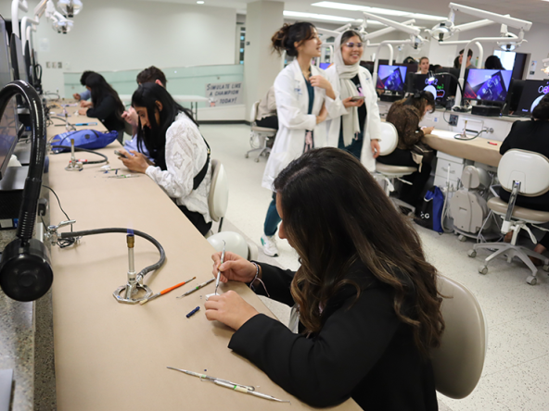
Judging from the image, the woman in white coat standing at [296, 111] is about one hundred sixty-three centimetres long.
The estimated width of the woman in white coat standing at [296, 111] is forty-three centimetres.
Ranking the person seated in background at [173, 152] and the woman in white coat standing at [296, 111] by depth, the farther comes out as the woman in white coat standing.
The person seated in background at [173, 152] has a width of forty-four centimetres.
